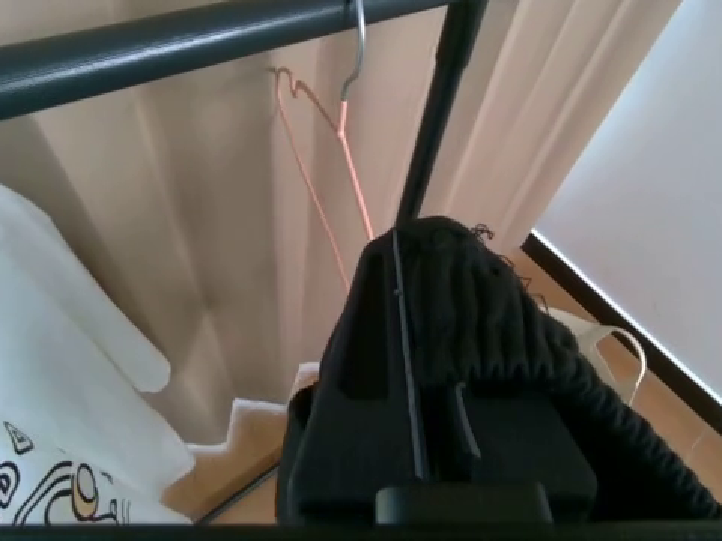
what depth is pixel (251, 212) at
Measure in centimeters.
=> 65.4
So how far away from us is pixel (285, 350) in this picture, in centimeters?
=> 111.2
is pixel (9, 326) closer than 80 cm to the camera
=> Yep.
